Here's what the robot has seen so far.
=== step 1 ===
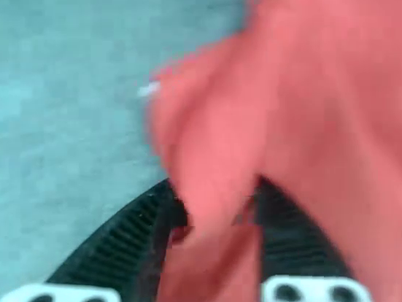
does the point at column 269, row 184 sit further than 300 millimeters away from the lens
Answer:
no
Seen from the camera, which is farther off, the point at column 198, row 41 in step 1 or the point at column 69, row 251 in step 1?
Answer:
point at column 69, row 251 in step 1
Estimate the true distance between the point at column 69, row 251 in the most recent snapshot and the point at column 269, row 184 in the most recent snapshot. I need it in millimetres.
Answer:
76
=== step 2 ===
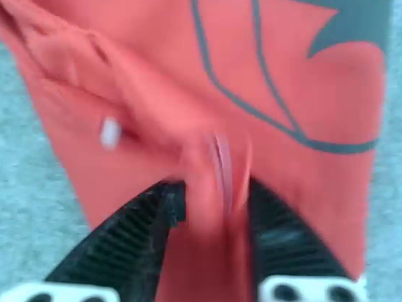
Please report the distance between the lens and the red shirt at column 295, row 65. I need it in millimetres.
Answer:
118
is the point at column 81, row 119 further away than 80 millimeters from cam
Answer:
yes
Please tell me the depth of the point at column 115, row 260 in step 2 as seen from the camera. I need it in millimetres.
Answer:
90
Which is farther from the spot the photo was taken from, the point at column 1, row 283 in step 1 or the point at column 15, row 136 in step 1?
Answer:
point at column 1, row 283 in step 1
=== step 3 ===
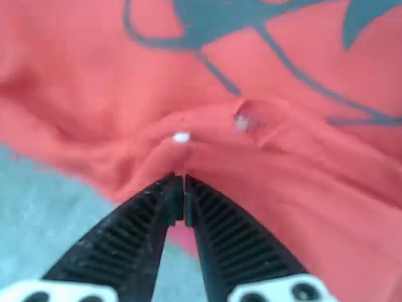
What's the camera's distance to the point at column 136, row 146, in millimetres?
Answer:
133
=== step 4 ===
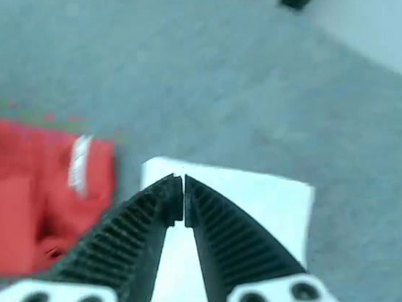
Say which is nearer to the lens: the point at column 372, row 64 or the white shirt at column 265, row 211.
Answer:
white shirt at column 265, row 211
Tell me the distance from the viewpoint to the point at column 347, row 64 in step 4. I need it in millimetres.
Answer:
425
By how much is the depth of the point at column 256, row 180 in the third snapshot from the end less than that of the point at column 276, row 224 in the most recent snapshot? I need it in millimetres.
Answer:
213
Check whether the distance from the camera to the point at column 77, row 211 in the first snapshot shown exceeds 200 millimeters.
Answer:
no
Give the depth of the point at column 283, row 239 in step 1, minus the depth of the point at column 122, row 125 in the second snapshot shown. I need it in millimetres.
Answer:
-36
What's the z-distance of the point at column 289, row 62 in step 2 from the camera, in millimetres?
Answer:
118
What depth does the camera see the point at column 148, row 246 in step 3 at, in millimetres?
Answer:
97
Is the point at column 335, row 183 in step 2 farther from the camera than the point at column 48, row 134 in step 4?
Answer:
no
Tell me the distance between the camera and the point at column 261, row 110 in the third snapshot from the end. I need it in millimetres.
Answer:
126
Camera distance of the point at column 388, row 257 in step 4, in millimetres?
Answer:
385
